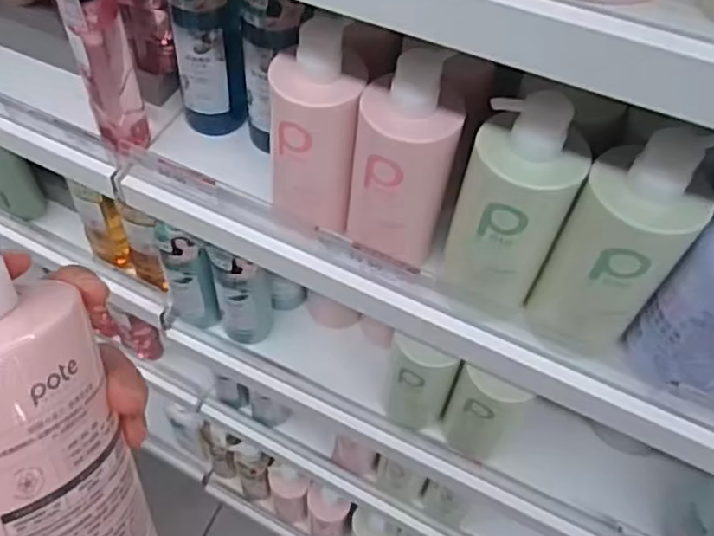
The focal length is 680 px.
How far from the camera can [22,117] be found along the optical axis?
692 millimetres

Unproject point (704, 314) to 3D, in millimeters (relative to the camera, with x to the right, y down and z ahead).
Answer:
(232, 29, 497)

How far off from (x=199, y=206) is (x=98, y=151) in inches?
5.30

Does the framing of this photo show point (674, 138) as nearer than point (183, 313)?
Yes

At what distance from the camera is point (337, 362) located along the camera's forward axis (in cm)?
93.1

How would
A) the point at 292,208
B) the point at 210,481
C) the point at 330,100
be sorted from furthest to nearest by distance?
the point at 210,481
the point at 292,208
the point at 330,100

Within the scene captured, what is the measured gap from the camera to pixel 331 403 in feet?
2.928

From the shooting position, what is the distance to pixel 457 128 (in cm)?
50.6

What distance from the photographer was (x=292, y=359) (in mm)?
940

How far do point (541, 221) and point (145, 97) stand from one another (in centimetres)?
44.1

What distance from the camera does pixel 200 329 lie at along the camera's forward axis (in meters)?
0.906

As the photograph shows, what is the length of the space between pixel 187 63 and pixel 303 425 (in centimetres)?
65.9

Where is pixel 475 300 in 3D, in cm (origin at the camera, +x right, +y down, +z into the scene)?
(9.6, 2.5, 59.4)

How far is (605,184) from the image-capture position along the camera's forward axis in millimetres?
476

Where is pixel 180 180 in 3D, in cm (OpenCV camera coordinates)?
(-17.4, -8.6, 64.1)

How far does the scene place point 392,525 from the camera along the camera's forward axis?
1181mm

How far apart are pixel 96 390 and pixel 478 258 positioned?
1.199ft

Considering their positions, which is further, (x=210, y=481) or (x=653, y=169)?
(x=210, y=481)

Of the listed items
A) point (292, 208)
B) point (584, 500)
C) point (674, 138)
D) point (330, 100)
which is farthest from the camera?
point (584, 500)

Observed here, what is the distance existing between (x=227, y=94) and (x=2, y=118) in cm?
25.7

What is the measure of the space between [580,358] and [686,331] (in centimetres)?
8.8

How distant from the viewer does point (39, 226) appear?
97.4cm
